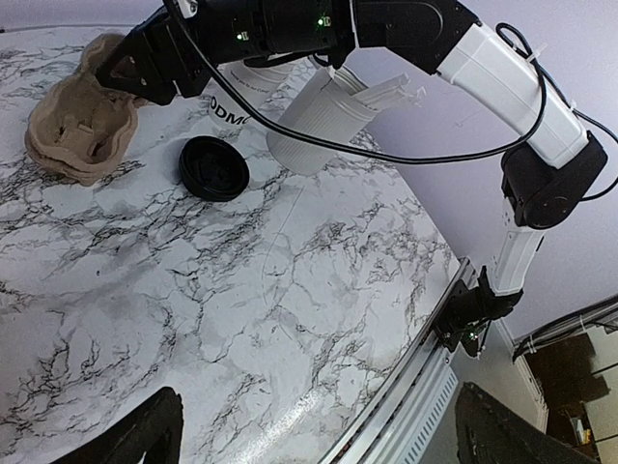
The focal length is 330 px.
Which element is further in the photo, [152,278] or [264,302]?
[264,302]

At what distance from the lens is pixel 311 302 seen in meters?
0.393

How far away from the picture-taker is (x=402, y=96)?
14.25 inches

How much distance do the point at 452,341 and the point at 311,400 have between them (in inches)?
12.94

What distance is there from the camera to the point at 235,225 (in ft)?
1.247

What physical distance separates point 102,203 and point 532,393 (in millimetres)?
1005

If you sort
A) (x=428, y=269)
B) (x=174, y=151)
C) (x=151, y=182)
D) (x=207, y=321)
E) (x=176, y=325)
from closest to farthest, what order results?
(x=176, y=325)
(x=207, y=321)
(x=151, y=182)
(x=174, y=151)
(x=428, y=269)

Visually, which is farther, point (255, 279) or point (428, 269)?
point (428, 269)

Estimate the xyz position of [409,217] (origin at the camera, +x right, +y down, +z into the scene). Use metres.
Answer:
(0.198, -0.045, 0.661)

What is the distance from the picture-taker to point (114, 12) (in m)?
0.407

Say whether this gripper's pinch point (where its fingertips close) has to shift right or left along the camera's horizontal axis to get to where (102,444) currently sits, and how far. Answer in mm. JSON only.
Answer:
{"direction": "left", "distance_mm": 52}

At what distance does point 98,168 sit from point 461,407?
12.33 inches

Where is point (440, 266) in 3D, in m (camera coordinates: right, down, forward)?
(0.261, 0.058, 0.643)

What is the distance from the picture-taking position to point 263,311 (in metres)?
0.345

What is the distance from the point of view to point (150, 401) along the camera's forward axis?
80 mm

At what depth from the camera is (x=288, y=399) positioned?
1.013 feet

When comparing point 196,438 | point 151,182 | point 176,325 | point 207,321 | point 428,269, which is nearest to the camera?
point 196,438

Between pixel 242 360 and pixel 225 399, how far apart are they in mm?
45

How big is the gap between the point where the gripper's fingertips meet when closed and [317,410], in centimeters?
26.4

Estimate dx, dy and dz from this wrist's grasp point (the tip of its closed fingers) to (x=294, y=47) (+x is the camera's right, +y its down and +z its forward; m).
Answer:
(-0.015, -0.185, 0.106)

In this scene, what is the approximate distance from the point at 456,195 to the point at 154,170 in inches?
26.09

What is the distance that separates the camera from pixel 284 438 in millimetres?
283

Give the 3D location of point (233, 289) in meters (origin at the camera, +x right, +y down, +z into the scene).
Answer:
(-0.087, 0.054, 0.337)

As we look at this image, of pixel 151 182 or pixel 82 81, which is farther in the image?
pixel 151 182

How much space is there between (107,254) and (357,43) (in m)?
0.279

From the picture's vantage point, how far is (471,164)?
0.693 metres

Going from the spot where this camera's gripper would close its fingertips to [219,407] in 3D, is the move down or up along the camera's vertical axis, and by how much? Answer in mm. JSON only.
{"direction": "down", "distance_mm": 102}
